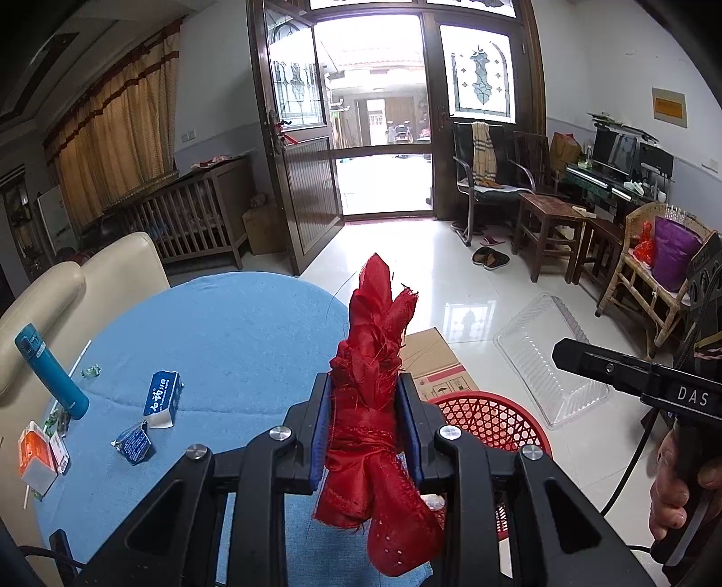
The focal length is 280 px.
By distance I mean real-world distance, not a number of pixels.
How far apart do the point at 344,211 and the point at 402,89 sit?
4.479 feet

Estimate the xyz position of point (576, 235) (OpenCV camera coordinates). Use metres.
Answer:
(1.383, -0.478, 1.330)

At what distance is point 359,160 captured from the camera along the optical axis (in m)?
2.41

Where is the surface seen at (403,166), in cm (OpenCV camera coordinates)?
(42.1, -140.2, 243.0)

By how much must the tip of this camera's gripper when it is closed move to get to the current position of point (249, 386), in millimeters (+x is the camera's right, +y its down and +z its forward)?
(-169, 82, 261)

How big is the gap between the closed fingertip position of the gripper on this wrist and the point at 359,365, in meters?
0.03

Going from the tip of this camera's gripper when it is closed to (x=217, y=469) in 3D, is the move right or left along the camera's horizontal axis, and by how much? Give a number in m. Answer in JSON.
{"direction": "left", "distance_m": 0.041}

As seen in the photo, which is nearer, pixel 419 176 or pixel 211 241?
pixel 211 241

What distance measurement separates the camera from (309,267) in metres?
1.96

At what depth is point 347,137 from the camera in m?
2.23

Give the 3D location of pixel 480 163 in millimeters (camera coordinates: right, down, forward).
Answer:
(1007, -1228, 1920)

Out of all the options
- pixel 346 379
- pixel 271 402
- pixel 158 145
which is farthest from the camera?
pixel 158 145

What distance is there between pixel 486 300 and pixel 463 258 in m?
0.51

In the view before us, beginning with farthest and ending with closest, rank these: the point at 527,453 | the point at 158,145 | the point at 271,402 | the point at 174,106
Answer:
the point at 158,145 > the point at 174,106 > the point at 271,402 > the point at 527,453

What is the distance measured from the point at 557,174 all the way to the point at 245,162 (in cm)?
277.4

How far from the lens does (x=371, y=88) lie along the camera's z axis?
6.363ft

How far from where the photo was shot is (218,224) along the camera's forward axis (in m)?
1.88

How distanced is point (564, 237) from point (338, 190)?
191.3 centimetres

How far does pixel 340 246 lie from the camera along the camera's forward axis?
220.5cm

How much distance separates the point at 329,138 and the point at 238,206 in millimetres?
945

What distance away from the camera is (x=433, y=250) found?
1994 mm

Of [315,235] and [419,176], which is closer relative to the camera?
[315,235]

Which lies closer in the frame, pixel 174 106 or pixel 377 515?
pixel 377 515

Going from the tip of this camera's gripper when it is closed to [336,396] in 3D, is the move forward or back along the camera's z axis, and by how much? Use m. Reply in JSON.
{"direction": "back", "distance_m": 0.021}

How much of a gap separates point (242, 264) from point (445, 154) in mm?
1993

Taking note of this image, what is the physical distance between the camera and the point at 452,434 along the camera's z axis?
76mm

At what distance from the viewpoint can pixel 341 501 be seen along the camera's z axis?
0.263 ft
